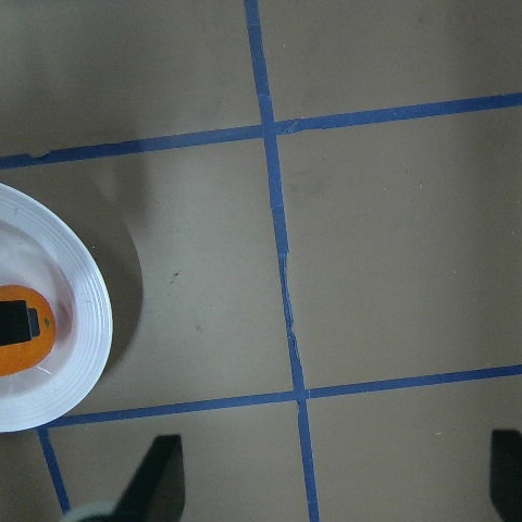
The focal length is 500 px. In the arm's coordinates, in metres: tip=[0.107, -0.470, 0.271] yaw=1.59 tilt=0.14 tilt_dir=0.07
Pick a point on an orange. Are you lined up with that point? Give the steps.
Orange: at (0, 361)
Going straight down, the gripper lands at: (308, 254)
Error right in the image ≈ -0.232 m
Error up in the image ≈ -0.063 m
Image right, in the arm's axes = (cos(yaw), sin(yaw)) = (cos(1.59), sin(1.59)) = (-0.019, 1.000)
Image up, in the arm's axes = (-sin(yaw), cos(yaw)) = (-1.000, -0.019)
Move = error right · image right + error up · image up = -0.232 · (-0.019, 1.000) + (-0.063) · (-1.000, -0.019) = (0.067, -0.231) m
Goal = tip + move = (0.107, -0.470) + (0.067, -0.231) = (0.174, -0.701) m
Length of the move = √(0.067² + (-0.231)²) = 0.241 m
Lined up (within 0.02 m)? 0.241 ≥ 0.02, so no
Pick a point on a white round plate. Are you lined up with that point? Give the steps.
White round plate: at (4, 239)
Going straight down, the gripper lands at: (308, 254)
Error right in the image ≈ -0.243 m
Error up in the image ≈ 0.021 m
Image right, in the arm's axes = (cos(yaw), sin(yaw)) = (cos(1.59), sin(1.59)) = (-0.019, 1.000)
Image up, in the arm's axes = (-sin(yaw), cos(yaw)) = (-1.000, -0.019)
Move = error right · image right + error up · image up = -0.243 · (-0.019, 1.000) + 0.021 · (-1.000, -0.019) = (-0.016, -0.243) m
Goal = tip + move = (0.107, -0.470) + (-0.016, -0.243) = (0.091, -0.713) m
Length of the move = √((-0.016)² + (-0.243)²) = 0.244 m
Lined up (within 0.02 m)? 0.244 ≥ 0.02, so no
